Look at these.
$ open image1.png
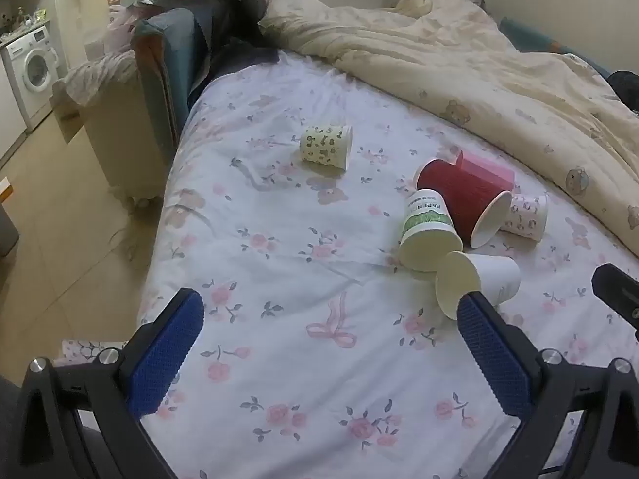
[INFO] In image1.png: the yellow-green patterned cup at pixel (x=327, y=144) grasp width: 8 centimeters
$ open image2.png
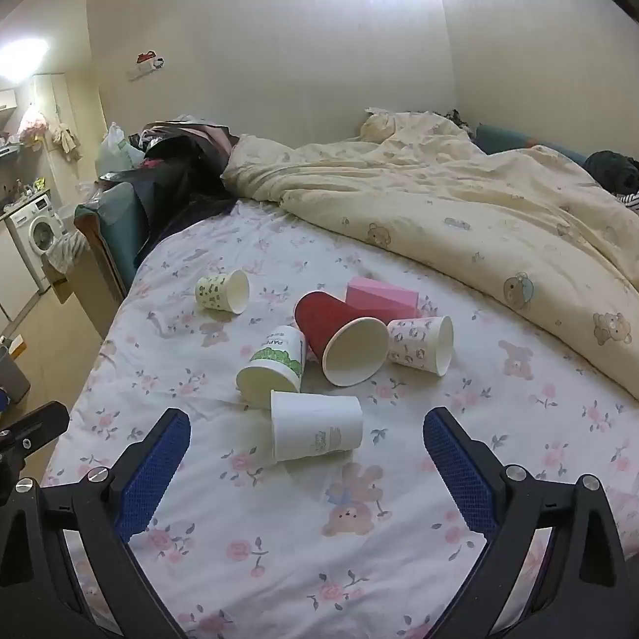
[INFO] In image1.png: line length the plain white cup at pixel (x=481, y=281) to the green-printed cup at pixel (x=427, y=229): 8 centimeters
